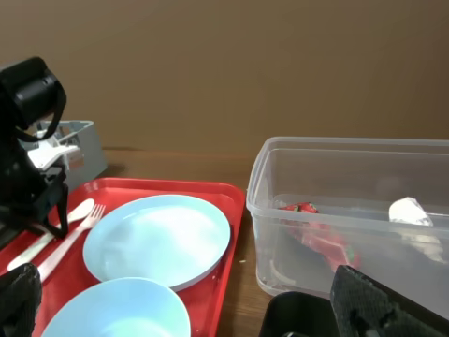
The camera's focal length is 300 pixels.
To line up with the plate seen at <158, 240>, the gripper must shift left.
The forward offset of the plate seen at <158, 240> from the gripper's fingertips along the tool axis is 25.2cm.
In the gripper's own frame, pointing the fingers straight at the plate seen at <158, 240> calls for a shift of 3.8cm to the left and 18.2cm down.
